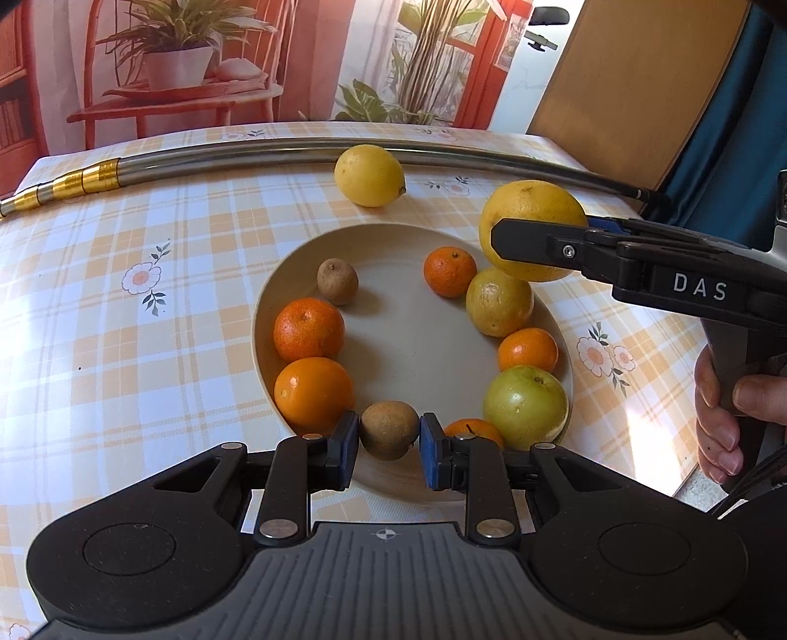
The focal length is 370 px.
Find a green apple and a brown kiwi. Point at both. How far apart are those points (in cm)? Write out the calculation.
Green apple: at (526, 400), depth ≈ 17.4 cm
Brown kiwi: at (389, 425), depth ≈ 13.5 cm
Gap in the image plane ≈ 6.9 cm
Depth gap = 17.4 - 13.5 = 3.9 cm
Distance = sqrt(gap in the image plane^2 + depth gap^2) = sqrt(6.9^2 + 3.9^2) = 7.9 cm
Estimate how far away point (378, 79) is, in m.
0.646
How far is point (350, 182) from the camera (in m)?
0.289
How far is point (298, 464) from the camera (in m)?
0.086
